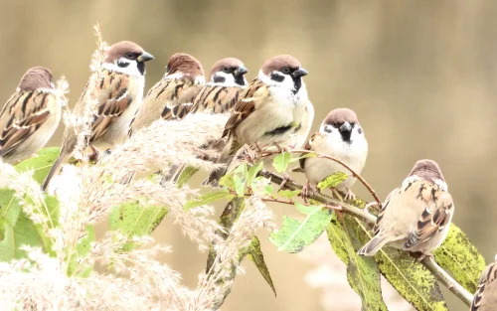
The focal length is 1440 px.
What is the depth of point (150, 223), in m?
1.020
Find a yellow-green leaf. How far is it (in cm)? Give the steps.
Location: (356, 263)
Endpoints: (333, 216), (379, 310)
Span in the image = √((379 − 333)² + (310 − 216)²) = 105 px
True span ≈ 7.0 cm
Depth = focal length × true span / span in the image = 1440 × 7.0 / 105 = 96.0 cm
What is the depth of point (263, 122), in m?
1.171
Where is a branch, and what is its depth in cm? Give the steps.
Location: (372, 220)
Endpoints: (262, 170), (471, 295)
Span in the image = √((471 − 262)² + (295 − 170)²) = 244 px
True span ≈ 15.8 cm
Depth = focal length × true span / span in the image = 1440 × 15.8 / 244 = 93.2 cm
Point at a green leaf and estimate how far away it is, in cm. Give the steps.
Location: (406, 274)
Endpoints: (351, 224), (447, 309)
Span in the image = √((447 − 351)² + (309 − 224)²) = 128 px
True span ≈ 8.7 cm
Depth = focal length × true span / span in the image = 1440 × 8.7 / 128 = 97.9 cm
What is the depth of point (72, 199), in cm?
88.7
